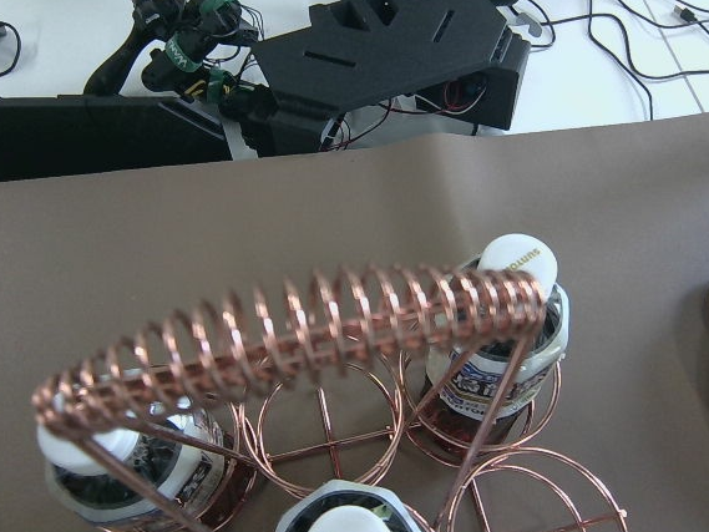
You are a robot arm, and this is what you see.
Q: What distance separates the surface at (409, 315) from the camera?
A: 10.5 cm
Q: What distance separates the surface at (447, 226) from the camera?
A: 48.7 cm
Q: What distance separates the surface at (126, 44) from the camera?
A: 64.5 cm
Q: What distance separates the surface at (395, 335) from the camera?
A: 10.4 cm
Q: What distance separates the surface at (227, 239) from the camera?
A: 48.3 cm
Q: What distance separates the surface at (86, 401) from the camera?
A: 9.7 cm
